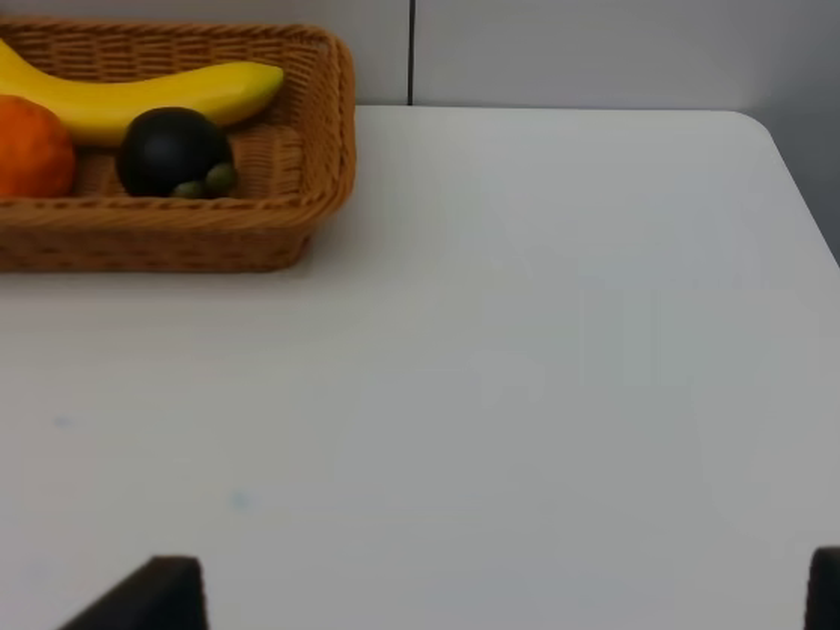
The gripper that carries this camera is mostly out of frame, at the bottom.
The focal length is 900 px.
the light basket at x=181, y=241 along-axis offset from the fingertips	38 centimeters.
the light basket at x=181, y=241 left or right of hand	Left.
